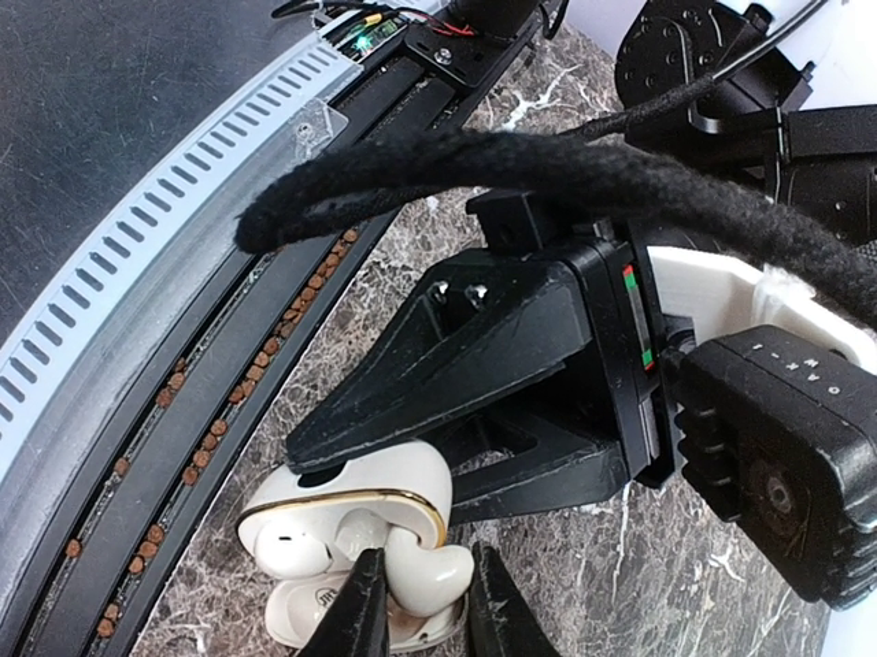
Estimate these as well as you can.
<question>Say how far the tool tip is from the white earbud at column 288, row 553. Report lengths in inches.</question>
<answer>1.2</answer>
